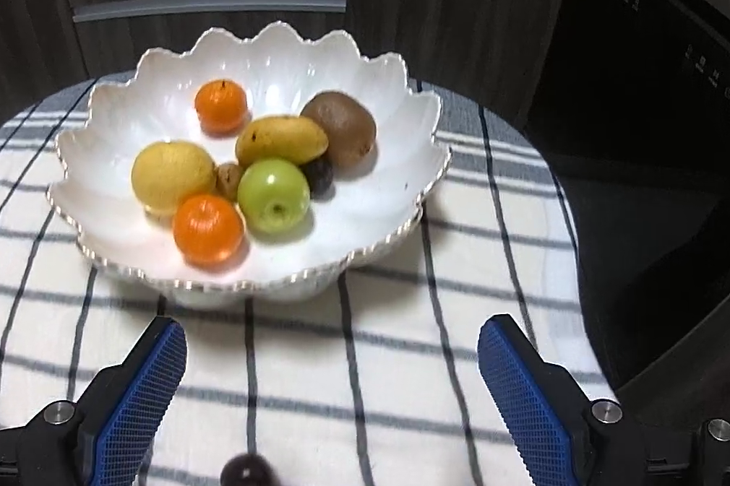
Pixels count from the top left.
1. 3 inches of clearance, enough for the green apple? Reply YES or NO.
YES.
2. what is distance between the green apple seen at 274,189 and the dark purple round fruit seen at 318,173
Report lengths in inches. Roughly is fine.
2
